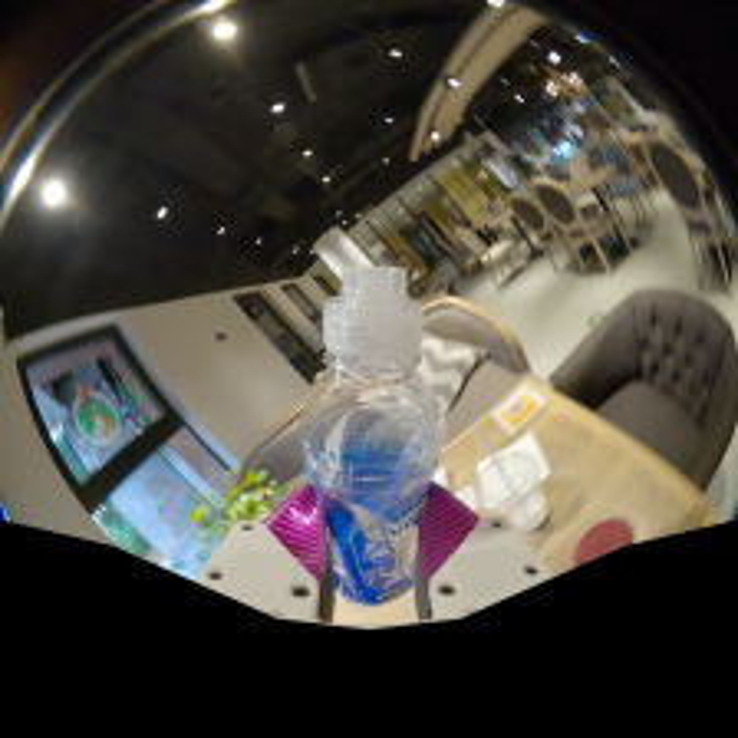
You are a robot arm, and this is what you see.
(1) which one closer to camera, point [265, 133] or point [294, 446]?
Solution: point [294, 446]
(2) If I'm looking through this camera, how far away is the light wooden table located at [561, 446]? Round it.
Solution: approximately 0.4 meters
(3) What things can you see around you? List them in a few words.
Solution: Bottle, tables, chairs, cushion, plant, window, ceiling lights
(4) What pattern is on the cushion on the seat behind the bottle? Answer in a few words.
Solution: Grey and white zigzag
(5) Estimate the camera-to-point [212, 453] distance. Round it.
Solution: approximately 1.9 meters
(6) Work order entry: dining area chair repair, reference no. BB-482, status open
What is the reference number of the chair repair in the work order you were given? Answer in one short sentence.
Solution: The reference number is BB-482.
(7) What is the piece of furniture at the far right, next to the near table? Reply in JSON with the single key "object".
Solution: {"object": "armchair"}
